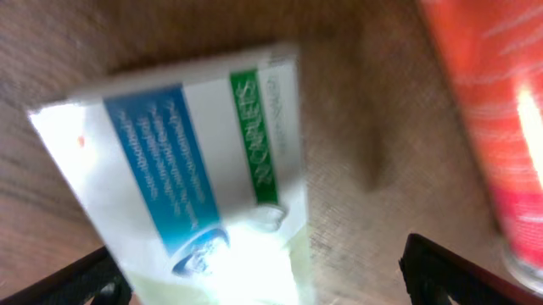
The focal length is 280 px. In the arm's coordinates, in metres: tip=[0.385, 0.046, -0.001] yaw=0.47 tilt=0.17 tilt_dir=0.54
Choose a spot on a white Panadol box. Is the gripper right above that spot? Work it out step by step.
White Panadol box: pixel (219, 155)
Spot straight below the gripper: (264, 226)
Offset right in the image ≈ -0.014 m
Offset up in the image ≈ 0.042 m
Image right, in the arm's axes = (cos(yaw), sin(yaw)) = (cos(0.47), sin(0.47)) = (0.892, 0.453)
Image up, in the arm's axes = (-sin(yaw), cos(yaw)) = (-0.453, 0.892)
Move = offset right * image right + offset up * image up = -0.014 * (0.892, 0.453) + 0.042 * (-0.453, 0.892) = (-0.032, 0.031) m
New position = tip + move = (0.385, 0.046) + (-0.032, 0.031) = (0.353, 0.077) m
Length of the move = sqrt((-0.032)^2 + 0.031^2) = 0.045 m
Lined up (within 0.02 m)? 0.045 >= 0.02, so no
